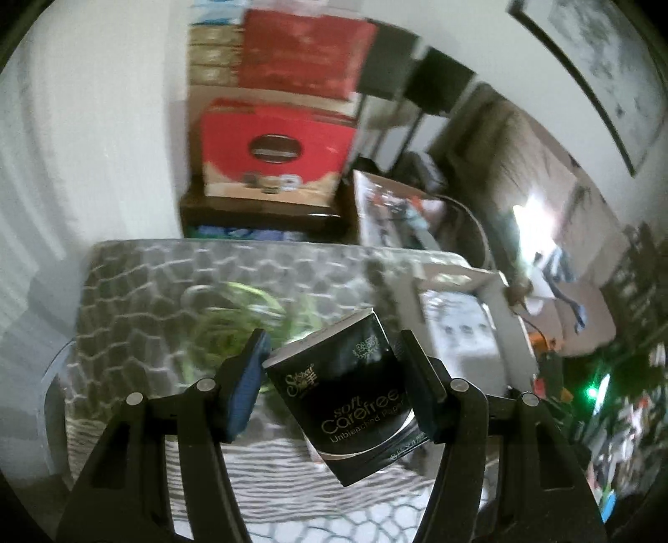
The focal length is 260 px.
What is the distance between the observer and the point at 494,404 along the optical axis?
0.065 m

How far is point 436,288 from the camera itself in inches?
13.86

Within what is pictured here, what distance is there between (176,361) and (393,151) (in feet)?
3.684

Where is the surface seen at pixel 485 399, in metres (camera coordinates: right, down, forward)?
(0.048, 0.041, 0.063)

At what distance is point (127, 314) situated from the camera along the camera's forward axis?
22.2 cm

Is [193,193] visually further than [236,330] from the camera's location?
Yes

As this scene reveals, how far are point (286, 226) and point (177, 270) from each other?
42.5 centimetres

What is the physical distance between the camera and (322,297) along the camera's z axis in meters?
0.309

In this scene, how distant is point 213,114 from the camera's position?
0.411 metres

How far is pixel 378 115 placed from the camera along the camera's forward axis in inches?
35.71

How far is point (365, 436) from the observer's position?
0.094 meters

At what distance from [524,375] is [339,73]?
26.55 inches

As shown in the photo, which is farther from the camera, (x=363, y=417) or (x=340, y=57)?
(x=340, y=57)

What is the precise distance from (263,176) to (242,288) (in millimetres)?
382

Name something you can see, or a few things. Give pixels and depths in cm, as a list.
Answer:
- grey patterned cloth [146, 276]: 25.4 cm

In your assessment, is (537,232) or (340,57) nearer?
(340,57)

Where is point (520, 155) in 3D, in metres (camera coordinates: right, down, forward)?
(0.692, -0.420, 0.691)

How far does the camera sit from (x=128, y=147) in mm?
270
